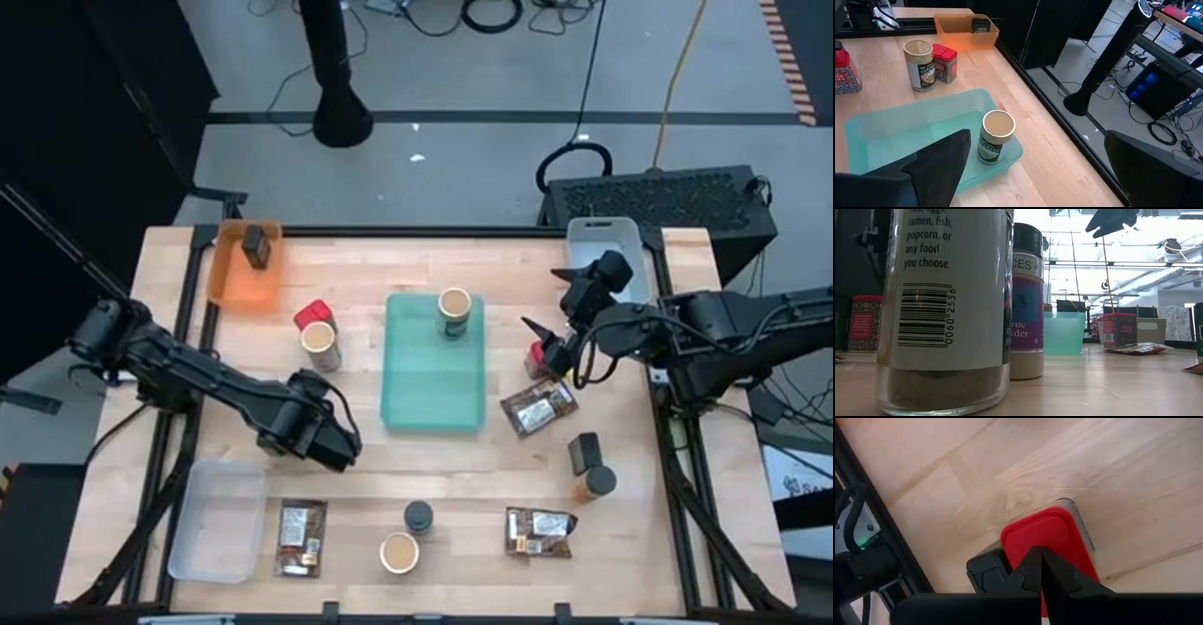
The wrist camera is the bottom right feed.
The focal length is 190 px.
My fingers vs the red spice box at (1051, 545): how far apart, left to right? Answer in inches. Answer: Right: 0.3 inches.
